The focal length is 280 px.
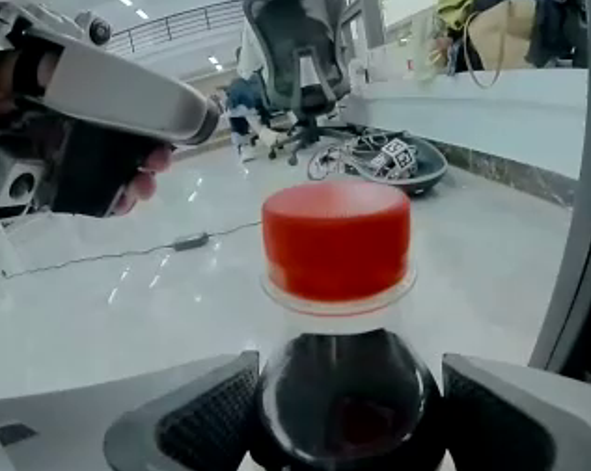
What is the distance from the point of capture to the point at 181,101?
0.395ft

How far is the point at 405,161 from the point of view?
0.84 meters

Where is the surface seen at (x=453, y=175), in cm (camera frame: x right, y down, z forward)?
(60.4, -22.8, 95.5)

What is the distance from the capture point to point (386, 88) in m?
1.36

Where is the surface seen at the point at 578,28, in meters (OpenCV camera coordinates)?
(0.687, -0.523, 0.378)

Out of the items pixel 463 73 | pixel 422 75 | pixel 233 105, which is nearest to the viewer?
pixel 463 73

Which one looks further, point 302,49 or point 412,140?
point 302,49

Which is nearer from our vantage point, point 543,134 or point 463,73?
point 543,134

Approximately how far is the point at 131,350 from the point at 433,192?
0.96 m

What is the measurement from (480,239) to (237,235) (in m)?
0.72

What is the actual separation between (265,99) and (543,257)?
6.171ft

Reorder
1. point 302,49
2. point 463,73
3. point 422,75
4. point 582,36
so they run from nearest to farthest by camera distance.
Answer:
point 582,36 < point 463,73 < point 422,75 < point 302,49

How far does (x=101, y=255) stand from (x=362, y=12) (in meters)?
2.21

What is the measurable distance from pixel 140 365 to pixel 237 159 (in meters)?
1.93

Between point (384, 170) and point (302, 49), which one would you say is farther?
point (302, 49)

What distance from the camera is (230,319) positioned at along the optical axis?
58.4 cm

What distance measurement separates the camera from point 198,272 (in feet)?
2.58

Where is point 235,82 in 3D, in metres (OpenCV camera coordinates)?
(-0.459, -1.089, 1.886)

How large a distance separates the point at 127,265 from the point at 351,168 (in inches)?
38.76

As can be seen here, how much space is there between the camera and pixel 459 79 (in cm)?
79.9

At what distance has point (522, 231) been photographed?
0.56 metres

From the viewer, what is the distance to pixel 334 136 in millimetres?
1760

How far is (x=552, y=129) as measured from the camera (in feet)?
1.72
